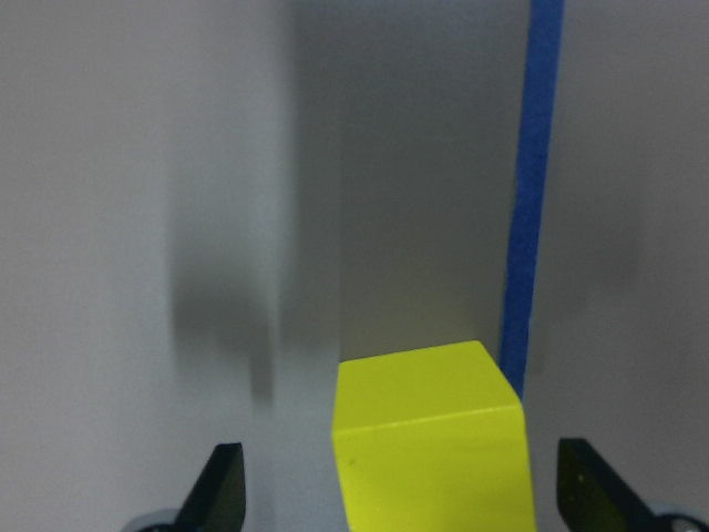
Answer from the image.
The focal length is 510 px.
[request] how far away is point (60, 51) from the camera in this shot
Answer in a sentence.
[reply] The distance between the lens and point (60, 51) is 16.0cm.
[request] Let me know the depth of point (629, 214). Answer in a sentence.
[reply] The range from the camera to point (629, 214) is 16.9cm.
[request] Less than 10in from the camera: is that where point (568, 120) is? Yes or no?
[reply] Yes.
